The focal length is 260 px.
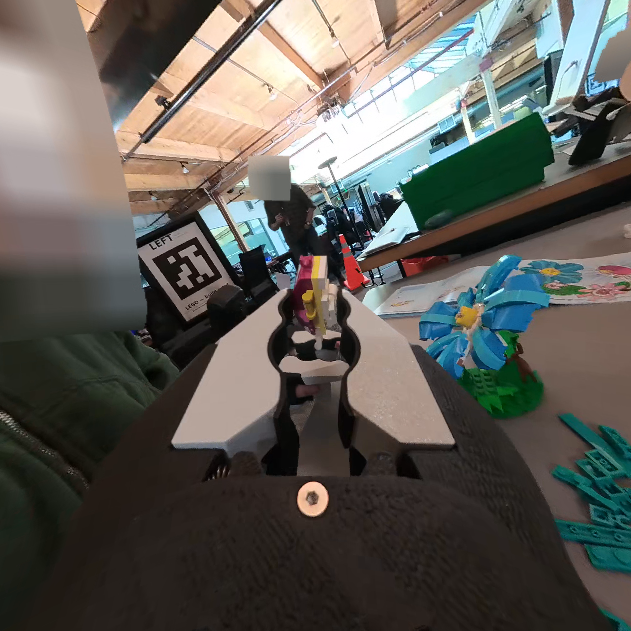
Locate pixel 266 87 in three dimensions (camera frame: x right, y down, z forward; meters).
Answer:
(-0.838, -3.915, 4.547)

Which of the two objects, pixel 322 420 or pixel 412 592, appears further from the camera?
pixel 322 420

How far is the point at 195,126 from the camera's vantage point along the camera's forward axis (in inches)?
180.41

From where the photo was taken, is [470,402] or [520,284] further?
[520,284]

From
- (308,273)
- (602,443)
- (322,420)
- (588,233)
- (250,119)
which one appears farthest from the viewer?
(250,119)

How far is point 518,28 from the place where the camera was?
4.602 metres

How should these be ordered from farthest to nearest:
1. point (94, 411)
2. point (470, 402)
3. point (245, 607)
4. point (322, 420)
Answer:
point (322, 420), point (94, 411), point (470, 402), point (245, 607)

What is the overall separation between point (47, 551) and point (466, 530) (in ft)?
0.809

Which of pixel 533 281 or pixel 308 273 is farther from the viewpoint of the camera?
pixel 533 281

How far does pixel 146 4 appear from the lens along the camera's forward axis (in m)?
1.809

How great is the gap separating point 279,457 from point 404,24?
666.0 centimetres

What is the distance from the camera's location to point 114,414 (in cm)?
23.6

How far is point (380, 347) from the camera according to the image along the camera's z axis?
0.306ft

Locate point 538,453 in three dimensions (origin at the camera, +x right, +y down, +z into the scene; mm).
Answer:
(150, 93, 178)

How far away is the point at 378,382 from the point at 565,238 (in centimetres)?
56.7

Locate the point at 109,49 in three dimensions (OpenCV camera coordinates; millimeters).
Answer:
(-1582, -2038, 2030)

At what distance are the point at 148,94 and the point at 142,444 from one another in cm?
476.0

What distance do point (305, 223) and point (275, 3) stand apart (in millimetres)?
2092

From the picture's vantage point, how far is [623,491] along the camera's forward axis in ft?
0.455

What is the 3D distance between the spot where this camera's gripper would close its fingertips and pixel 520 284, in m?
0.134

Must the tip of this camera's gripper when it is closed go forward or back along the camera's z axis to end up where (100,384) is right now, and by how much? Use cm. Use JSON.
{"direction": "forward", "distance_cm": 9.1}

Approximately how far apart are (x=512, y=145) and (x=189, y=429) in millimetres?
752

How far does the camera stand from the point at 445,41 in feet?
16.162

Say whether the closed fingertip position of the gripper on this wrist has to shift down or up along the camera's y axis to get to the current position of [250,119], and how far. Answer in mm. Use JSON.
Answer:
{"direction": "up", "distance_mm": 3596}

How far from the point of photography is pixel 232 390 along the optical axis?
0.254ft

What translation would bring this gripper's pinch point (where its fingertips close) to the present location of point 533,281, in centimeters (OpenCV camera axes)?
(13.6, -0.8, 1.2)

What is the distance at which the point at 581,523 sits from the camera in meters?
0.137
